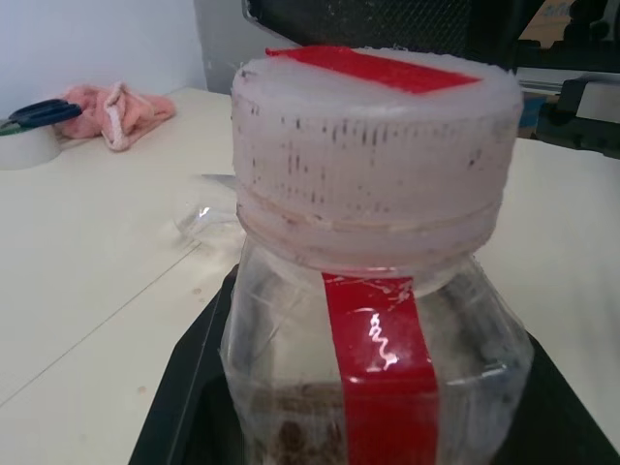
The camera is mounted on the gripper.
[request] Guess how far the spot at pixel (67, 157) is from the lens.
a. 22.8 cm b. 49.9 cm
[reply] b.
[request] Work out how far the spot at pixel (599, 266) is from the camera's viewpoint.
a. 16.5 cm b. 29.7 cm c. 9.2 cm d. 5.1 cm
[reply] b.
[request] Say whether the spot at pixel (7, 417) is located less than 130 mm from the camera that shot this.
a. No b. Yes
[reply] a.
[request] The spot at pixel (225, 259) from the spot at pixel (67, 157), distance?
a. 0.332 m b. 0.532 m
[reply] a.
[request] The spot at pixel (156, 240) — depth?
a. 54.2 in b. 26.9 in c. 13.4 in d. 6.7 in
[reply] c.
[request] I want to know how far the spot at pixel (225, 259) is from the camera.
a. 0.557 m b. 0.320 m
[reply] b.
